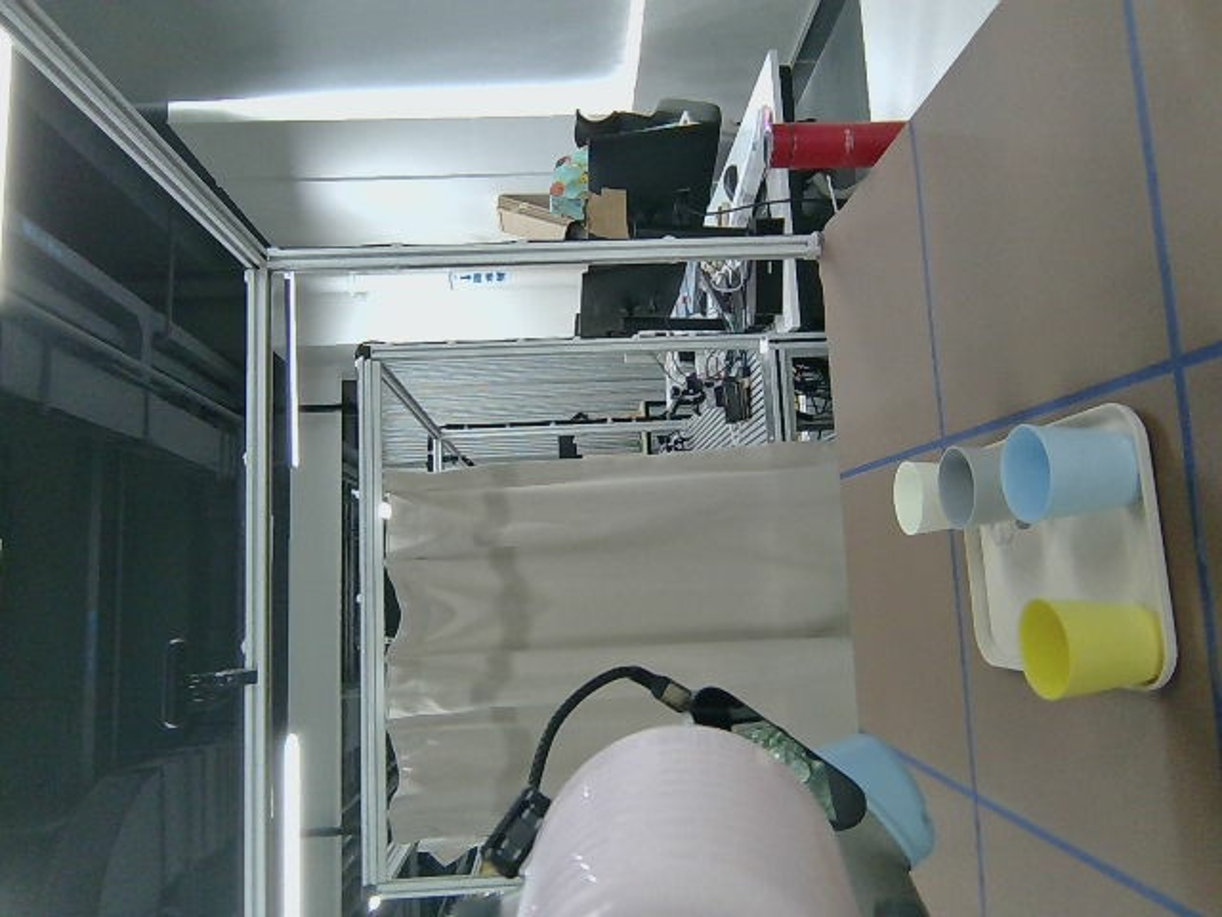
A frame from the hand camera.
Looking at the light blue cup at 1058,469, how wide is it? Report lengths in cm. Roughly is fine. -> 7 cm.
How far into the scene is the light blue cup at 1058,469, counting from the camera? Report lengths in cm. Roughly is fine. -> 65 cm.
